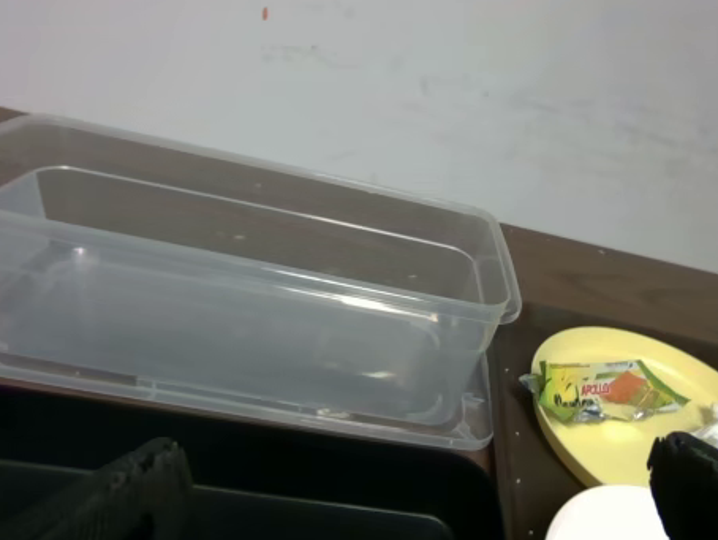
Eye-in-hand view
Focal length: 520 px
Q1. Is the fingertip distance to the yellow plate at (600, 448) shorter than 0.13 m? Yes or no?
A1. No.

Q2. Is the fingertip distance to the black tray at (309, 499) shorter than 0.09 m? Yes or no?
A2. No.

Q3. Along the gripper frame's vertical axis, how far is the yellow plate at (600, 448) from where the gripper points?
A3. 0.172 m down.

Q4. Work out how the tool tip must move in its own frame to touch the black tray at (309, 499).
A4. 0.054 m left, then 0.142 m down, then 0.114 m forward.

